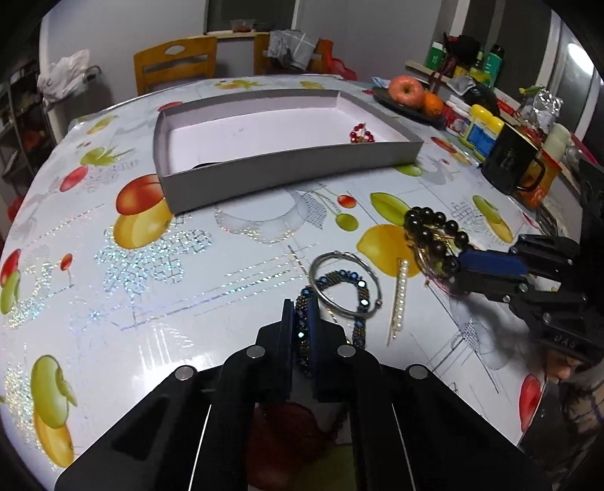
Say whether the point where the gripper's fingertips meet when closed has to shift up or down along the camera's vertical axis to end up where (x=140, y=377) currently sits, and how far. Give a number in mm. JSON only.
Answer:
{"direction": "down", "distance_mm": 37}

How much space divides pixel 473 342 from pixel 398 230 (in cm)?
11.3

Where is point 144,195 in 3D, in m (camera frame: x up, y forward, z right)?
(0.050, 0.175, -0.146)

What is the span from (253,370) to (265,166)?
0.478 feet

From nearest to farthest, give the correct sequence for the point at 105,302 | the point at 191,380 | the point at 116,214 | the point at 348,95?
1. the point at 191,380
2. the point at 105,302
3. the point at 116,214
4. the point at 348,95

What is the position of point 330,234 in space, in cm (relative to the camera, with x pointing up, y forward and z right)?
(1.1, 17.3, 2.1)

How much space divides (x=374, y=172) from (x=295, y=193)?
102 mm

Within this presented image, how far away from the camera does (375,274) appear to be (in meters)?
0.16

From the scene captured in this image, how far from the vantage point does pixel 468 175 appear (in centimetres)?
30.1

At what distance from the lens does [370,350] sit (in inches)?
4.81

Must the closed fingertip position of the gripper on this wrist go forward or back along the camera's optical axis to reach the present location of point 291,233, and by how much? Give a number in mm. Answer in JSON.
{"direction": "forward", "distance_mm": 38}

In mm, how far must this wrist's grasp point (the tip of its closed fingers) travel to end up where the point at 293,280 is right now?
22

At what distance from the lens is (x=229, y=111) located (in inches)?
11.02

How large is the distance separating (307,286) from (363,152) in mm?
148

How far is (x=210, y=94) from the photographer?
370 mm

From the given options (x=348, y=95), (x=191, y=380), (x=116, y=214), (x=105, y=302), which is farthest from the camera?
(x=348, y=95)

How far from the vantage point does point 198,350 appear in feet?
0.36

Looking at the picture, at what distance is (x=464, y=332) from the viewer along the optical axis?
133 millimetres

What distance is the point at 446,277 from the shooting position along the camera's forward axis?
0.15m

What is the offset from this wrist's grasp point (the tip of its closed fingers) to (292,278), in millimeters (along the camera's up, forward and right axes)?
(16, 15, -6)

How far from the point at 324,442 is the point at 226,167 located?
0.596 feet

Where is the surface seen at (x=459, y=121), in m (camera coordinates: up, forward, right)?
(0.312, 0.405, 0.382)

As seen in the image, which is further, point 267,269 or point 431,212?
point 431,212

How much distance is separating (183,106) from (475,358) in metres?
0.41

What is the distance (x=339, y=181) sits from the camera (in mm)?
218

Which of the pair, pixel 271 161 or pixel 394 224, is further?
pixel 394 224

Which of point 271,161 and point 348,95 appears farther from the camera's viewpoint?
point 348,95
